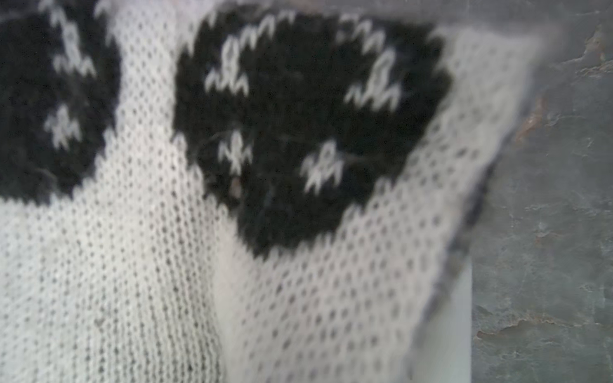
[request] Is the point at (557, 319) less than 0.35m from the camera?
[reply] Yes.
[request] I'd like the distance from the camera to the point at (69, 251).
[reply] Roughly 0.076m.
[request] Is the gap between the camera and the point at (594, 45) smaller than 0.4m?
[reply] Yes.
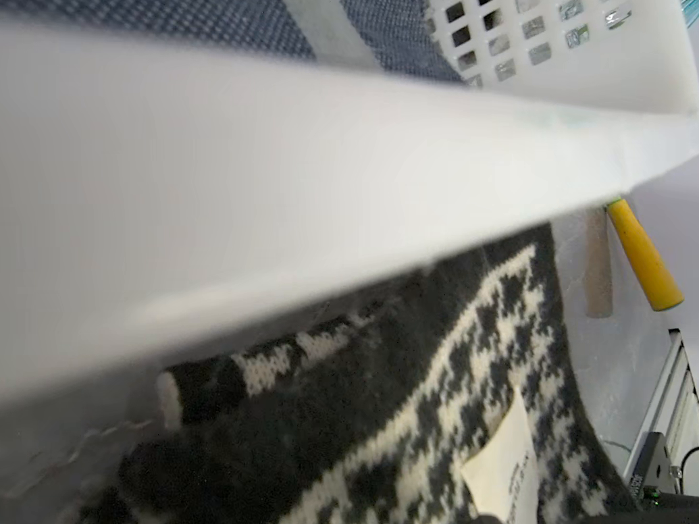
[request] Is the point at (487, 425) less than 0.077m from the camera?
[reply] No.
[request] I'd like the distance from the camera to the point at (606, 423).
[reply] Roughly 0.352m.
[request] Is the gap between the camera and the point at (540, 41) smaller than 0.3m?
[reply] Yes.
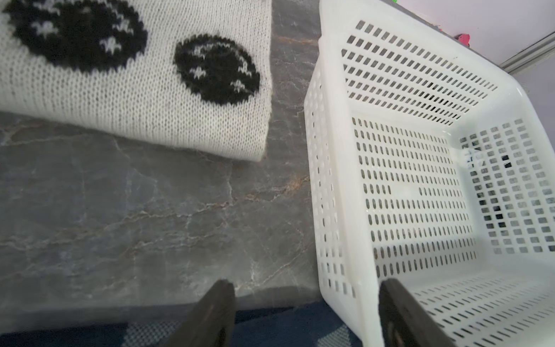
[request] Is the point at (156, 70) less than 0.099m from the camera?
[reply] No.
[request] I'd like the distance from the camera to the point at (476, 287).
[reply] Roughly 0.239m.
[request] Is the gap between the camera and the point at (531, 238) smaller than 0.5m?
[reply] Yes.
